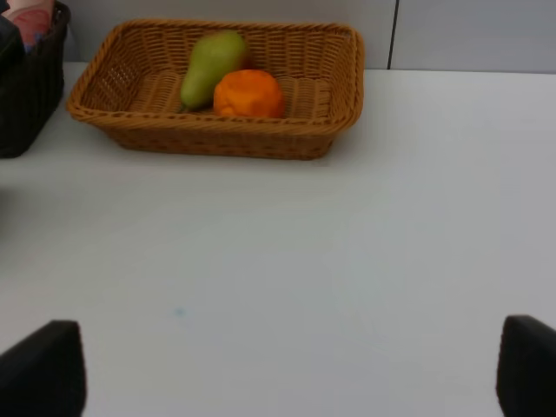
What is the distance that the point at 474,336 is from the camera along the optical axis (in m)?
0.413

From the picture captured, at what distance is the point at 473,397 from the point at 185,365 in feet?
0.700

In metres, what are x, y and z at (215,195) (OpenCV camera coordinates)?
(-0.061, -0.017, 0.530)

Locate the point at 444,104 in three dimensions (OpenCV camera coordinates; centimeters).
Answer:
(20.0, -12.7, 62.5)

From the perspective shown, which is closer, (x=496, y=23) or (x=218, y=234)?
(x=218, y=234)

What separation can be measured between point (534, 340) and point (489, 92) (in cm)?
59.8

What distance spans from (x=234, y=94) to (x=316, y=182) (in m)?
0.123

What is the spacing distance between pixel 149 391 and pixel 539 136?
478 mm

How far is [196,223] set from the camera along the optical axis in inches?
19.83

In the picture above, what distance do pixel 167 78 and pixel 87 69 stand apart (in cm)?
11.1

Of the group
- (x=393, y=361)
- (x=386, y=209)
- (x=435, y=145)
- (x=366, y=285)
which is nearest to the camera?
(x=393, y=361)

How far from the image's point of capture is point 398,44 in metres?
0.645

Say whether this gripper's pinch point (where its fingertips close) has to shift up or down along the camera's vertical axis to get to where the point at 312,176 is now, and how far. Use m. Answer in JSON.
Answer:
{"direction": "up", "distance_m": 0.067}

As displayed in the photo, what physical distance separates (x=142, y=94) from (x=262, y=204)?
9.02 inches

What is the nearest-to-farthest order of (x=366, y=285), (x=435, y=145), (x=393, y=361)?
1. (x=393, y=361)
2. (x=366, y=285)
3. (x=435, y=145)

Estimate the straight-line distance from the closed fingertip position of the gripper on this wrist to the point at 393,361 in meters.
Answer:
0.305

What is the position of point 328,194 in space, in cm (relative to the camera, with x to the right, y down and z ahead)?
(5.4, -1.8, 52.7)

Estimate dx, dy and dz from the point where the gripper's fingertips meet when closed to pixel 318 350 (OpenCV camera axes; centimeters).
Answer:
(2.8, 7.7, 28.9)

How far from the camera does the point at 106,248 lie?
1.591 feet

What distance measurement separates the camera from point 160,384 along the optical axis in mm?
392

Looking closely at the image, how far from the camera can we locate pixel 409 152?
56.8 centimetres

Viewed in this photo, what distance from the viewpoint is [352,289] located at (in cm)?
44.7

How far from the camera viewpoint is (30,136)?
1.898 ft

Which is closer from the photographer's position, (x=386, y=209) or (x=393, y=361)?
(x=393, y=361)

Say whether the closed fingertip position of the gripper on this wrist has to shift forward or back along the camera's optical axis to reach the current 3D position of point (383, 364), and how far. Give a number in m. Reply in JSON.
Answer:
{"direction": "forward", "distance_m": 0.279}

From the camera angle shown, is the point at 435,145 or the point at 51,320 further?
the point at 435,145

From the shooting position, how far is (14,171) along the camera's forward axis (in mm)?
561
